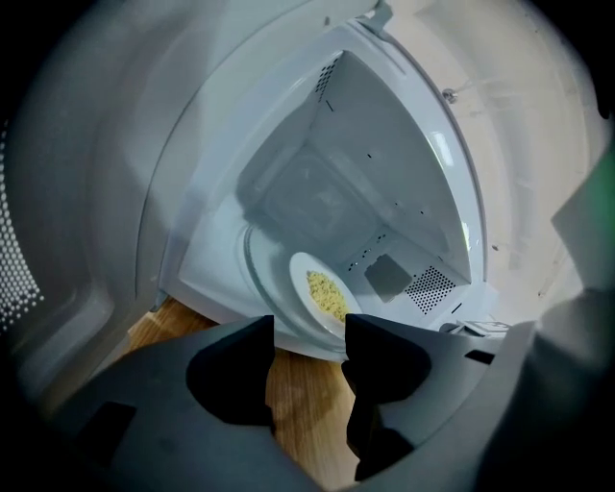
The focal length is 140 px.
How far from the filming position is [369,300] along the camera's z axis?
0.869 ft

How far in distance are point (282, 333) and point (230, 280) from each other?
0.220ft

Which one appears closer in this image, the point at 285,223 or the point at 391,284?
the point at 391,284

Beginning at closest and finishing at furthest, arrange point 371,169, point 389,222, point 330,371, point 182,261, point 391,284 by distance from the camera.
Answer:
1. point 182,261
2. point 330,371
3. point 371,169
4. point 391,284
5. point 389,222

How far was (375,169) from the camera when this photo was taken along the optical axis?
0.186m

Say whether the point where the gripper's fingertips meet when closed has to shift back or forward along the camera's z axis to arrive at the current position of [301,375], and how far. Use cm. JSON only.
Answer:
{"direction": "forward", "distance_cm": 2.7}

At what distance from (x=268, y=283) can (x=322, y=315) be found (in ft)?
0.228

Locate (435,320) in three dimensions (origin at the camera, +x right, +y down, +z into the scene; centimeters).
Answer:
(18.5, 10.9, 15.9)

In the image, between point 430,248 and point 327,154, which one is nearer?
point 430,248

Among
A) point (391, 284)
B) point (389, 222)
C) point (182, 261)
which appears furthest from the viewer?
point (389, 222)

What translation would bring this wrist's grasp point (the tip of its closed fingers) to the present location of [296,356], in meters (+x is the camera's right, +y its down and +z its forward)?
(-0.024, 0.083, 0.045)

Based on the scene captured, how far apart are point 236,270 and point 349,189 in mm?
280

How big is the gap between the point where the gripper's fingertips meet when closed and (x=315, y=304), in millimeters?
55

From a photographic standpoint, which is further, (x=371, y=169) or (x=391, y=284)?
(x=391, y=284)

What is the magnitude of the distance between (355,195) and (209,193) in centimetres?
30.7

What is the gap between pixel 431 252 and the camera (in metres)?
0.206

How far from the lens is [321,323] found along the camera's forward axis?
0.139 m

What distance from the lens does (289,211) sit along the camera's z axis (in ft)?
1.055

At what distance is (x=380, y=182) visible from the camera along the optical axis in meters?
0.212

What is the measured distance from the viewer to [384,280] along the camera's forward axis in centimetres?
26.4

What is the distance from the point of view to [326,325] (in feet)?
0.465

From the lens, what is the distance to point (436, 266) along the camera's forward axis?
191mm

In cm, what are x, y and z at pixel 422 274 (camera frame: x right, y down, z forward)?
(19.0, 4.8, 20.7)

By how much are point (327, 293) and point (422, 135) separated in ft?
0.626

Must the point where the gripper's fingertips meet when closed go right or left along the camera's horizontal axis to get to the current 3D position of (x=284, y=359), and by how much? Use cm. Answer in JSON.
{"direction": "left", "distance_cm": 3.6}

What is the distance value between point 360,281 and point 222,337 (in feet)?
0.995

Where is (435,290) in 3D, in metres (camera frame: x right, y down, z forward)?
(0.192, 0.068, 0.175)
